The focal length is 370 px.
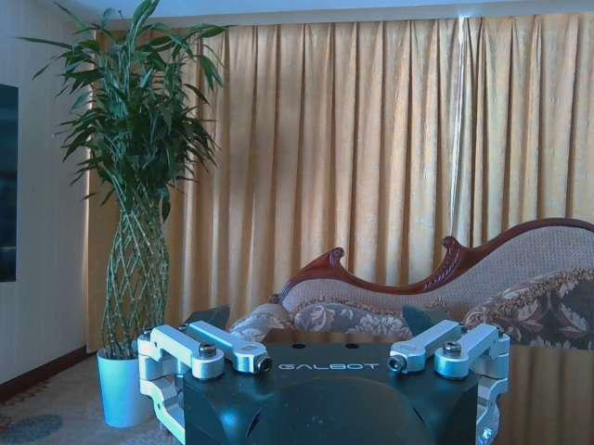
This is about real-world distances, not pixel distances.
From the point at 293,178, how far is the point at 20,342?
1897 mm

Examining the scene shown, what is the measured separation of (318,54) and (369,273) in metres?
1.481

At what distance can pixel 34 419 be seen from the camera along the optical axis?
182.6 centimetres

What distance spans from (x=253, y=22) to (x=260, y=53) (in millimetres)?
195

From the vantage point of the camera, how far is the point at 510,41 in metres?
2.288

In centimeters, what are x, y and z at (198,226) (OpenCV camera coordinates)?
(-69.4, -0.9, 252.2)

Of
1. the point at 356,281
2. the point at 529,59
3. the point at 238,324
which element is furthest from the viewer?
the point at 529,59

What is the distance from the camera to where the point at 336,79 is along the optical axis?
240.5 cm

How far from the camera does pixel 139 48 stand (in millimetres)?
1872

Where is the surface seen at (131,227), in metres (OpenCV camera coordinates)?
(-0.835, -0.002, 1.816)

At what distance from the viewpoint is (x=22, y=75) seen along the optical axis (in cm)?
204.7

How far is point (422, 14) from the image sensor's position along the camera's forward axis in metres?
2.255

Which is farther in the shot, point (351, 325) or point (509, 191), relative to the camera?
point (509, 191)

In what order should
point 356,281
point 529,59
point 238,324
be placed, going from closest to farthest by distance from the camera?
point 238,324, point 356,281, point 529,59

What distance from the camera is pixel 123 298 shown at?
6.283 ft

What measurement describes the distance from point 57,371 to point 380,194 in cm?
236.5

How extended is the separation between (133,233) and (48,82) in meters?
1.221

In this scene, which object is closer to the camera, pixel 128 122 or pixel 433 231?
pixel 128 122

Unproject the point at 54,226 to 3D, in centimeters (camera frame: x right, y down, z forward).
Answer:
(-155.7, -0.8, 230.8)

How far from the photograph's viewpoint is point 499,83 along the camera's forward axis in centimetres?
229.5

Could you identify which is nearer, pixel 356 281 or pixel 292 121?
pixel 356 281

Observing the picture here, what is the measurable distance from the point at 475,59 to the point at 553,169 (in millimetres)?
844

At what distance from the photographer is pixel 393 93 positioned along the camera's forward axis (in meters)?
2.357
